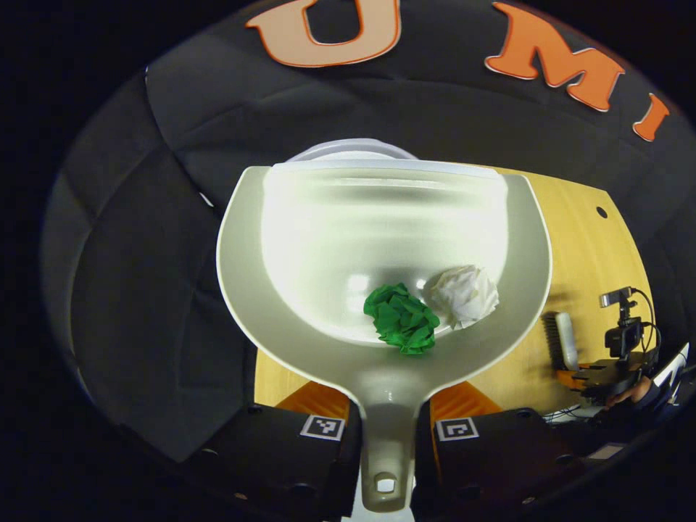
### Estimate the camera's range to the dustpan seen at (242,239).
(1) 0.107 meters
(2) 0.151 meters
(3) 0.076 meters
2

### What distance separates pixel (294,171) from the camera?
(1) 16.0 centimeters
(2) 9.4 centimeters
1

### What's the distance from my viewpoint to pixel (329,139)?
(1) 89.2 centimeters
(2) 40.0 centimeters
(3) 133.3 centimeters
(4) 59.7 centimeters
2

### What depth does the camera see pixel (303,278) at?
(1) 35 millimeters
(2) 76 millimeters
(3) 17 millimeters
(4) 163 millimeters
4

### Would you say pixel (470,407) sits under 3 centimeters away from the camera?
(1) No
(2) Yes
1

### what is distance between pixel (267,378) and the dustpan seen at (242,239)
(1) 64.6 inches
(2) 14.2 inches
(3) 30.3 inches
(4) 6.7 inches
2

